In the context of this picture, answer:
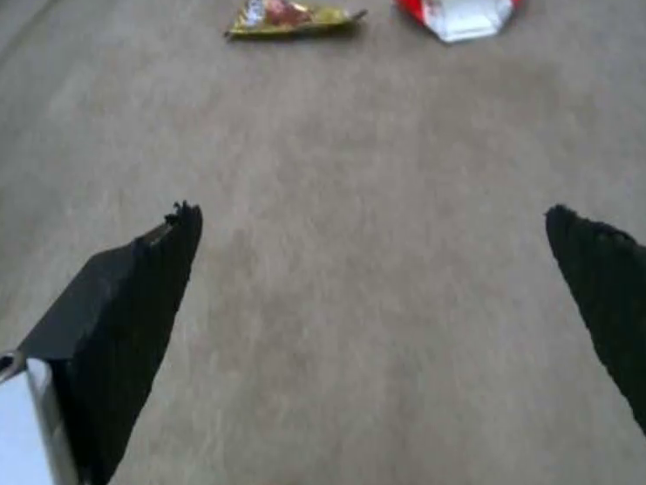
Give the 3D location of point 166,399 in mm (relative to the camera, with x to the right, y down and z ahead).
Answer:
(-127, 96, 356)

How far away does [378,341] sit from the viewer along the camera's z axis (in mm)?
337

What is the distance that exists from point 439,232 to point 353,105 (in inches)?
6.73

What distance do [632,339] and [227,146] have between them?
0.46 m

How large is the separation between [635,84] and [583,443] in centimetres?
29.0

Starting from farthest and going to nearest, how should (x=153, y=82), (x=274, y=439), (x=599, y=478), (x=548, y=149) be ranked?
(x=153, y=82)
(x=548, y=149)
(x=274, y=439)
(x=599, y=478)

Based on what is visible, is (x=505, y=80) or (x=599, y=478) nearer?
(x=599, y=478)

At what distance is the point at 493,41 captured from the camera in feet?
1.58

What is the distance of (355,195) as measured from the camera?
1.361ft

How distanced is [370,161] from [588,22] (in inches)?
11.19

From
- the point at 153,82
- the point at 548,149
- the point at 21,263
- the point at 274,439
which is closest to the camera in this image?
the point at 274,439

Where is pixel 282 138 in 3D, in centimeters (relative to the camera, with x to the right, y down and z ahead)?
(-4.5, -8.8, 48.2)

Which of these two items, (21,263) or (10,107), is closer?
(21,263)

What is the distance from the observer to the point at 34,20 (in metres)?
0.80

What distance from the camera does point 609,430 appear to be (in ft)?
0.88

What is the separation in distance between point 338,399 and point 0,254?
16.58 inches

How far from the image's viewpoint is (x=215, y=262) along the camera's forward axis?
41.5 centimetres

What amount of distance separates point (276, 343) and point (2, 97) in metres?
0.61

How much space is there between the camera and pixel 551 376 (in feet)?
0.96

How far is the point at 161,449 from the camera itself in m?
0.34

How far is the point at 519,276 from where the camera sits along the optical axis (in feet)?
1.10

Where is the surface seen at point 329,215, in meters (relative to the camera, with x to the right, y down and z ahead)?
(0.007, -0.020, 0.411)
